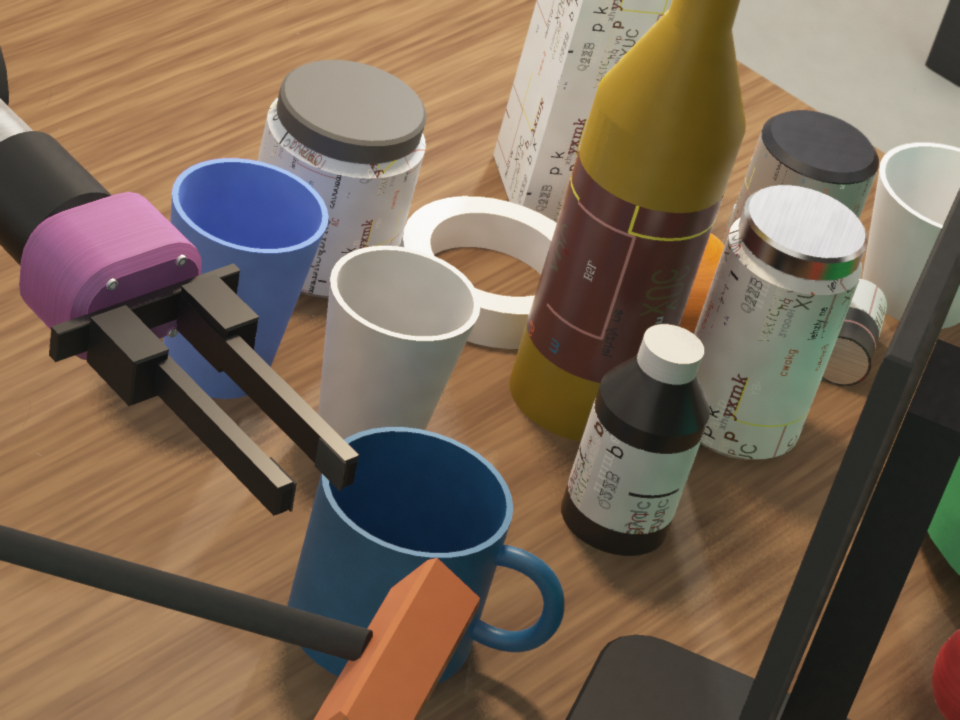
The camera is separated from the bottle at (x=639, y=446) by 1.40 m.
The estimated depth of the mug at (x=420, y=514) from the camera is 1.38 m.
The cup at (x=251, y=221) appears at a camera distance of 1.47 m.
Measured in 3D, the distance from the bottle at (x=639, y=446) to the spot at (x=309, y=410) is 0.29 m.
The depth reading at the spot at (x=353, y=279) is 1.44 m.
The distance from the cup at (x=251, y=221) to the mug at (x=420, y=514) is 0.19 m.
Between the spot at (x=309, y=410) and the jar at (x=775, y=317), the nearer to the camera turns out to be the spot at (x=309, y=410).
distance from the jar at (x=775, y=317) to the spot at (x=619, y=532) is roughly 0.14 m
